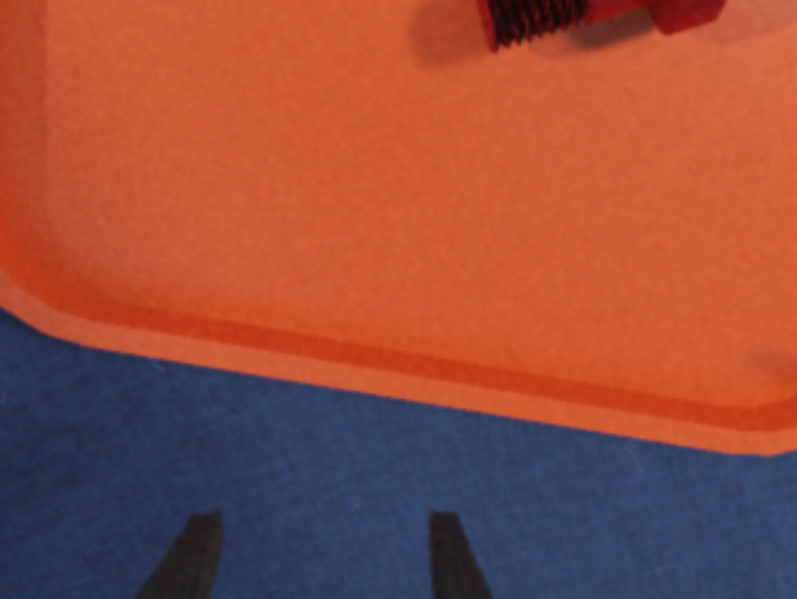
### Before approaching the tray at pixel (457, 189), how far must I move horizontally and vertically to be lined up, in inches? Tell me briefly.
It needs 1.0in to the right and 0.7in up.

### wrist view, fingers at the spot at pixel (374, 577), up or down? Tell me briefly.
In the picture, down.

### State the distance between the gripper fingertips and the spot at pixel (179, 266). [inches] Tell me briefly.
5.0in in a straight line.

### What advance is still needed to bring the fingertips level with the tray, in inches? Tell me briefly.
4.7in along the approach axis.

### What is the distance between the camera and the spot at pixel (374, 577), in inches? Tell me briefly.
About 11.0in from the camera.

